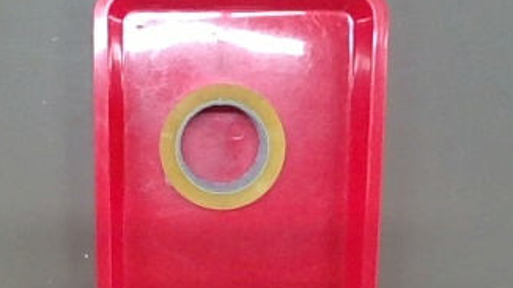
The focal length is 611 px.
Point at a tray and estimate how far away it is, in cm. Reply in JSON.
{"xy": [134, 263], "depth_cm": 59.6}
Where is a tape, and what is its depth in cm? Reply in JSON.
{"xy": [224, 192], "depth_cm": 57.5}
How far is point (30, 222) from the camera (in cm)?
59.1
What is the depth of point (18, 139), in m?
0.581
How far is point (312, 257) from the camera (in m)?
0.594
